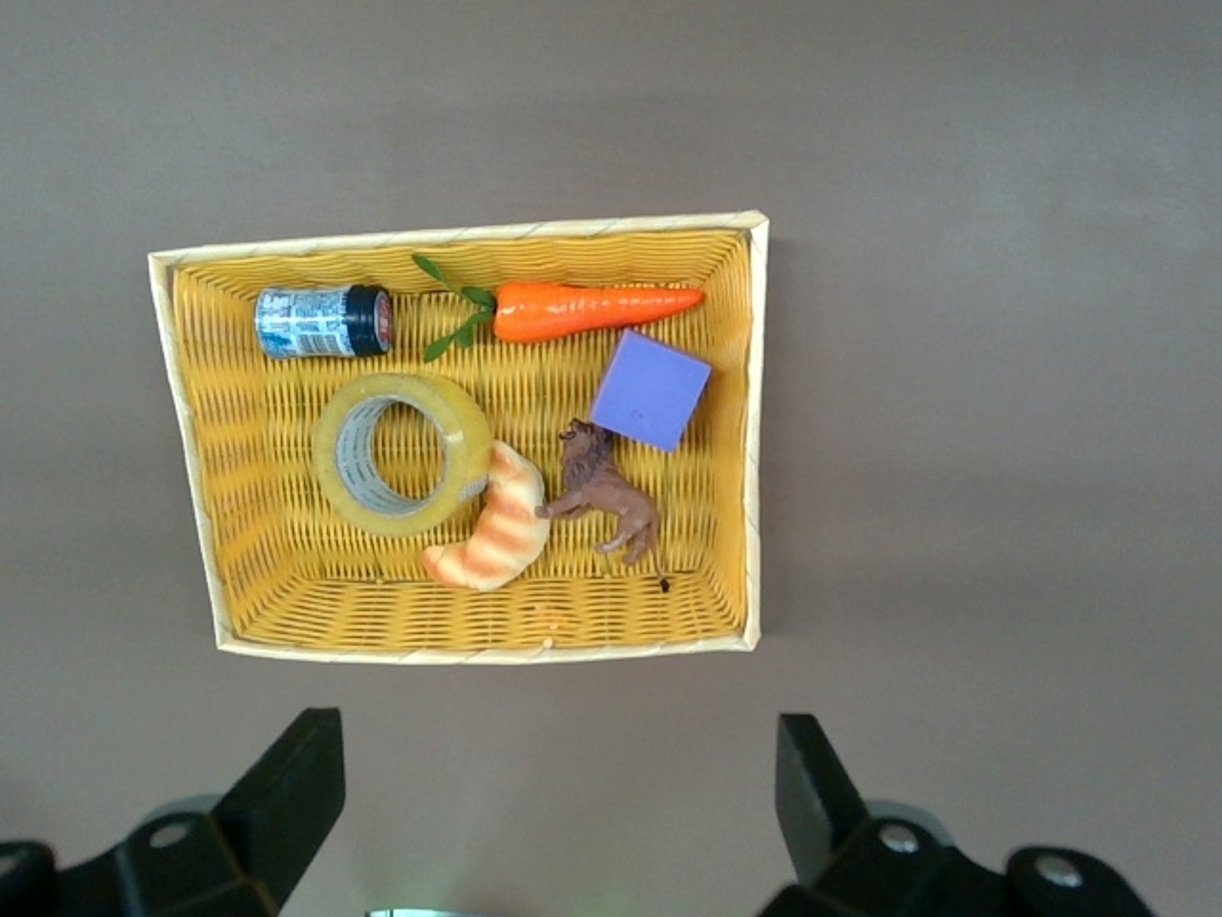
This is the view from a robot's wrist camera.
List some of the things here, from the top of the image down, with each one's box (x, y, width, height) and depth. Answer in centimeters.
yellow wicker basket: [149, 212, 619, 451], 56.9 cm
orange toy carrot: [412, 254, 291, 107], 48.9 cm
purple block: [592, 331, 120, 120], 47.6 cm
yellow tape roll: [313, 374, 180, 163], 50.6 cm
brown animal figurine: [535, 418, 135, 174], 51.9 cm
toy croissant: [422, 441, 128, 149], 53.1 cm

